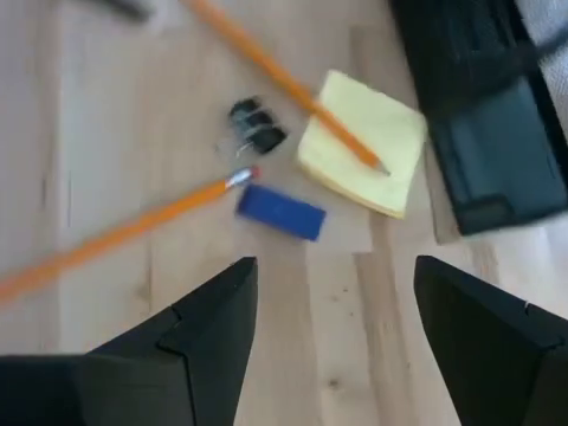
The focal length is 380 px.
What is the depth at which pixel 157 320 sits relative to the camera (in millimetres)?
71

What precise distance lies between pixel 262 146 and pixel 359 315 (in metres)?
0.115

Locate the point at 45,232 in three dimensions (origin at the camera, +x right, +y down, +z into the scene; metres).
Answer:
(-0.123, 0.010, 0.207)

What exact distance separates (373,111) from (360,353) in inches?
5.95

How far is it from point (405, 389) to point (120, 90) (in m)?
0.241

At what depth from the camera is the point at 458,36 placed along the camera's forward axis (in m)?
0.256

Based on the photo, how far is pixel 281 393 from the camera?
21.3cm

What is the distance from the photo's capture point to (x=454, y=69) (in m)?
0.223

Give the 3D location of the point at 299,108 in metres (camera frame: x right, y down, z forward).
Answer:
(0.010, -0.066, 0.241)

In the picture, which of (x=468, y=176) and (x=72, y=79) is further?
(x=468, y=176)

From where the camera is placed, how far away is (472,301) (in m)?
0.074

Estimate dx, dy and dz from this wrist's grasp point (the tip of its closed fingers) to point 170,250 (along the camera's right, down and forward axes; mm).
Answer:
(-79, 2, 107)

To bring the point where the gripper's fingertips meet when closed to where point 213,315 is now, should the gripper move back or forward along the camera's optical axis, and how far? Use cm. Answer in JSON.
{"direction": "back", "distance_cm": 3.7}

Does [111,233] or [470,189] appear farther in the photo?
[470,189]

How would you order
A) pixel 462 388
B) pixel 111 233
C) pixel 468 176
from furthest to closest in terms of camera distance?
pixel 468 176 > pixel 111 233 > pixel 462 388

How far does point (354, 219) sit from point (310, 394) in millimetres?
104

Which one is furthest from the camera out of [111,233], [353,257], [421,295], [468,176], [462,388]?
[468,176]

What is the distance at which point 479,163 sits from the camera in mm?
256

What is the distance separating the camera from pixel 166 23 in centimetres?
23.6

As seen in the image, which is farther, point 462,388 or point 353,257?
point 353,257

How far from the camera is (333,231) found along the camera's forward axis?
0.233 metres

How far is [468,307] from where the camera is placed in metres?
0.076

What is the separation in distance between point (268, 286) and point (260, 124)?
0.094 m

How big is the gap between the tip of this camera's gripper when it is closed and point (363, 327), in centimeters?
13.2

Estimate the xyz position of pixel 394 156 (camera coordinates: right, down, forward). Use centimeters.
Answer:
(7.2, -3.6, 24.5)

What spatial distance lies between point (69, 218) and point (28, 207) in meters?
0.020

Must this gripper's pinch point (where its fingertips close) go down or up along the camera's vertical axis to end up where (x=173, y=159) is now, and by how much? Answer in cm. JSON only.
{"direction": "up", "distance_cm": 4.9}
